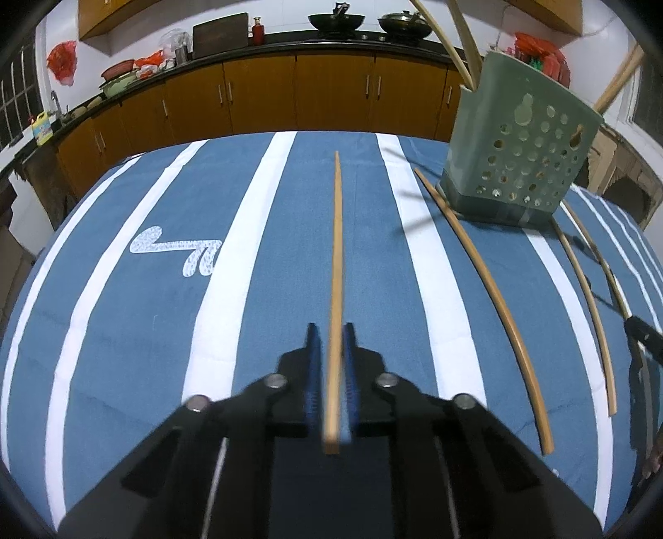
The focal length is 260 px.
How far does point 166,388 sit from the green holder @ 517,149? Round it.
28 centimetres
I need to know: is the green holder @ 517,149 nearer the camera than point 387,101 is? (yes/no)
yes
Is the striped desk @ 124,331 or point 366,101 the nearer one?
the striped desk @ 124,331
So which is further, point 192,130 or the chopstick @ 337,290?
point 192,130
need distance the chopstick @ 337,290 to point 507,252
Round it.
14 centimetres
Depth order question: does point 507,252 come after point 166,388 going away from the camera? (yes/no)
yes
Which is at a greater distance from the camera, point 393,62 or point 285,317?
point 393,62
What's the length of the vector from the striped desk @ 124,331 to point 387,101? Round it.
137 centimetres
